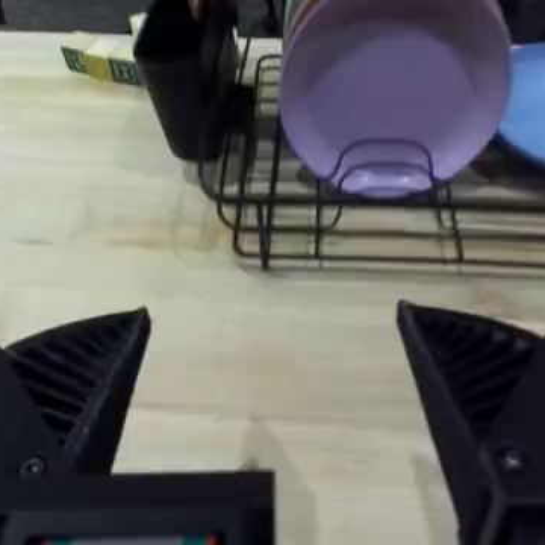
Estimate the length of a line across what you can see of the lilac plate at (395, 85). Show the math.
True size ~ 17.4 cm
Edges: (280, 98), (507, 98)
Size in pixels = 507 - 280 = 227 px
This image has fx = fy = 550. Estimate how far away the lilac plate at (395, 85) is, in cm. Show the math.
Distance from the camera = focal length * true size / size in pixels = 550 * 17.4 / 227 = 42.2 cm
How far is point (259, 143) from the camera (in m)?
0.53
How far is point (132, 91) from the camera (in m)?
0.59
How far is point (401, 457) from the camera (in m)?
0.35
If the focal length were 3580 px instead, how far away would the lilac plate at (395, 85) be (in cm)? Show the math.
Distance from the camera = focal length * true size / size in pixels = 3580 * 17.4 / 227 = 274.4 cm
